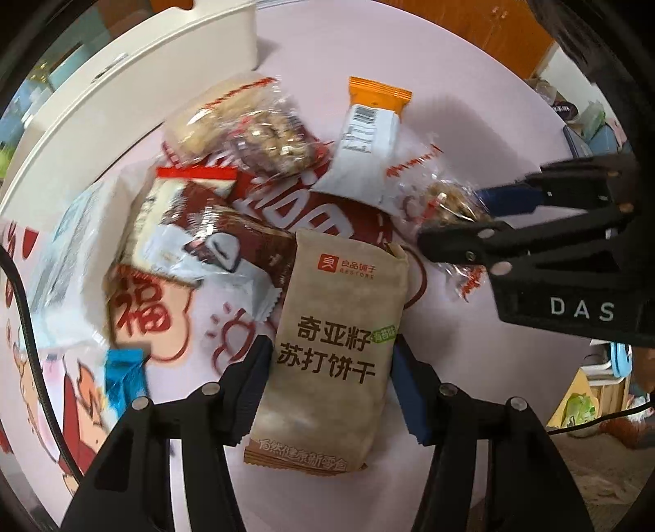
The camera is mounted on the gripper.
With the surface at <354, 196> as zero, what's the depth of the surface at <440, 95>?
1. 5 cm
2. 3 cm
Answer:
1
What's the as-the-crow-flies distance from the surface at <294, 466> to the surface at <520, 210>?
1. 10 cm
2. 18 cm
Answer:
2
Find the distance between the surface at <440, 95> and the surface at <289, 330>.
1. 13 cm
2. 26 cm
Answer:
2
How far would I have to move to get from the surface at <354, 196> to the surface at <387, 102> in a straight line?
1. 16 cm
2. 9 cm
Answer:
2
Please report the distance between the lens and the surface at <520, 210>.
1. 6 cm
2. 35 cm
3. 19 cm
4. 11 cm
Answer:
4
